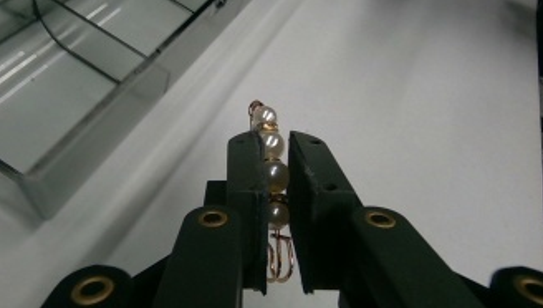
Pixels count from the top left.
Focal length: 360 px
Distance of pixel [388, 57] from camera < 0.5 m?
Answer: Yes
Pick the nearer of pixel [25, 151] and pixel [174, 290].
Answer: I'd say pixel [174, 290].
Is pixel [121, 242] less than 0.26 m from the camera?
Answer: Yes
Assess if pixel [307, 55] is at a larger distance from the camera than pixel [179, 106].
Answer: Yes
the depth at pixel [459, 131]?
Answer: 0.210 m, roughly.
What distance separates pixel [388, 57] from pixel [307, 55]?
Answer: Close to 0.056 m.
